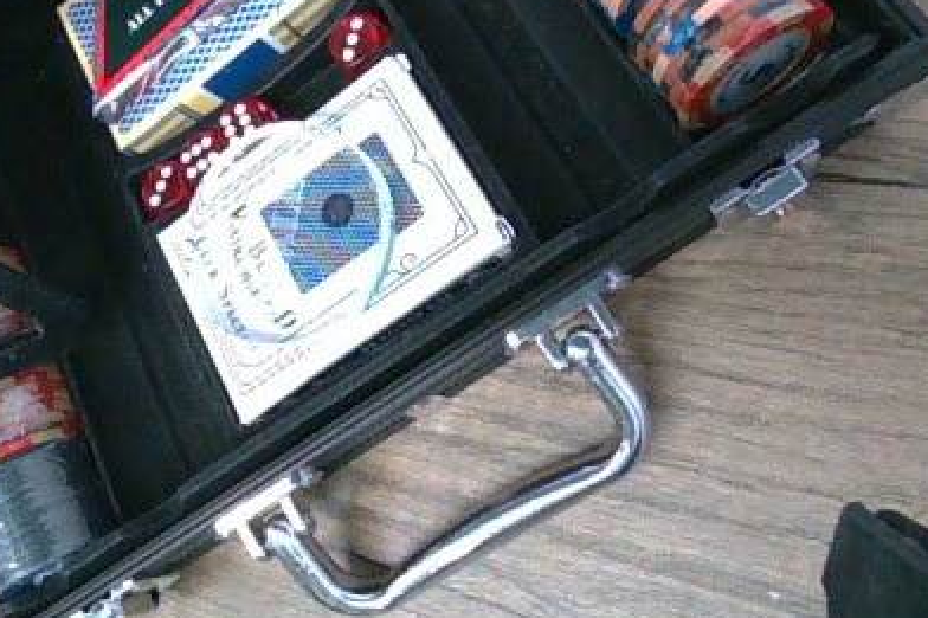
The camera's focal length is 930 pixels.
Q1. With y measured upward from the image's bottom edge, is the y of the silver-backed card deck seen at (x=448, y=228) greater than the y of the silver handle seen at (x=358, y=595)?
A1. Yes

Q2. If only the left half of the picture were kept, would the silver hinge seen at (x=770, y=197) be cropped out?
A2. Yes

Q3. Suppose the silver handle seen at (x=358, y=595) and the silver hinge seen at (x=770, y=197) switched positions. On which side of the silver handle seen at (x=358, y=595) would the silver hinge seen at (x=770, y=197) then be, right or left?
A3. Left

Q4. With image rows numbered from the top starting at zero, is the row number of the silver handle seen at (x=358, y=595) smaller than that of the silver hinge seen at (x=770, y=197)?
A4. No

